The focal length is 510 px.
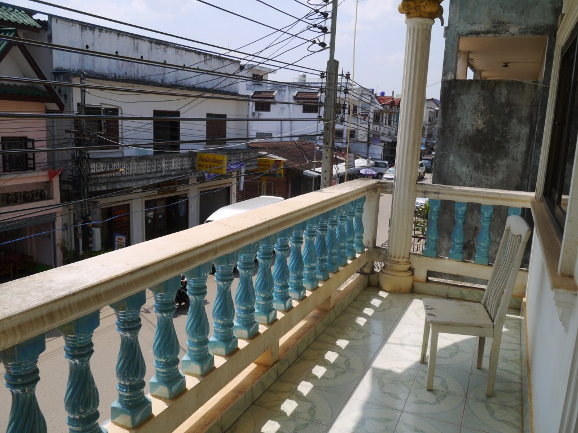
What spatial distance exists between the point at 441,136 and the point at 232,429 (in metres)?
5.85

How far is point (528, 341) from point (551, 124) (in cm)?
138

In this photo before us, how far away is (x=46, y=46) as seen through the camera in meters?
3.38

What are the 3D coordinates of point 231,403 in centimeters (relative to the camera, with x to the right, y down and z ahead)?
(-24, 80, 215)

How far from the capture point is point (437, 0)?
358cm

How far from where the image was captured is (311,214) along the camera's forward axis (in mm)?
2695

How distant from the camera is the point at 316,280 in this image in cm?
302

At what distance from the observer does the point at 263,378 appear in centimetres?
242

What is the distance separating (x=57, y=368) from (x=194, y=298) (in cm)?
777

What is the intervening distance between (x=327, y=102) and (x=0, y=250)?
31.4ft

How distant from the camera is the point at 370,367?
2.76 meters

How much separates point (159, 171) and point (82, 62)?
3670 mm

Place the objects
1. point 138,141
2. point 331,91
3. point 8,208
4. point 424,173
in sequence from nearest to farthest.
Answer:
point 331,91 < point 8,208 < point 138,141 < point 424,173

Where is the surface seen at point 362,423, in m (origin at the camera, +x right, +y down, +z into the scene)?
(0.33, 0.93, 2.26)

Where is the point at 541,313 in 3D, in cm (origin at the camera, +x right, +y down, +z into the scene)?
(120, 46, 240)

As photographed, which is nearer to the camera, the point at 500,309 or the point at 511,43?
the point at 500,309

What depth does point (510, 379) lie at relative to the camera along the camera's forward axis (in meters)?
2.68

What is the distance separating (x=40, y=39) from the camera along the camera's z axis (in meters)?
12.1

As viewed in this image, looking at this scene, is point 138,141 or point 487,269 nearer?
point 487,269

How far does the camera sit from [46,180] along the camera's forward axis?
12164 millimetres

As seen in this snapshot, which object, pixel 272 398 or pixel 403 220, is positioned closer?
pixel 272 398

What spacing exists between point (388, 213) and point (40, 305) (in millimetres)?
22482

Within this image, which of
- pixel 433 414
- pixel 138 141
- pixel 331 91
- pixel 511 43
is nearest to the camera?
pixel 433 414
